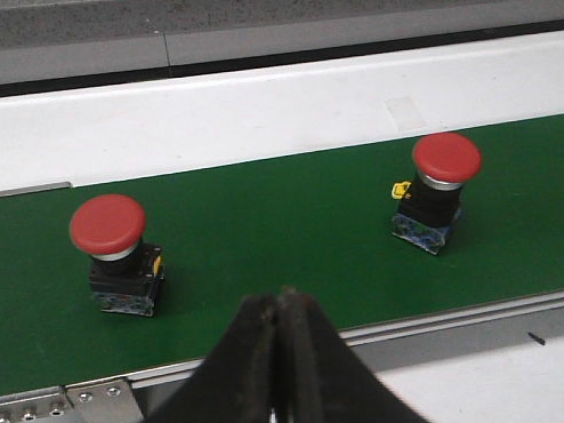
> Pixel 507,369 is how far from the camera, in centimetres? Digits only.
39.2
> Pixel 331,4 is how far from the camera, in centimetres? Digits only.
55.0
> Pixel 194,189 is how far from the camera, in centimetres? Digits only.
40.1
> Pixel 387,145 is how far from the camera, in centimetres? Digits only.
42.8
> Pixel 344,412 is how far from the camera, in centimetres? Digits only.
7.3
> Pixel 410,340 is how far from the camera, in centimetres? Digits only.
40.6
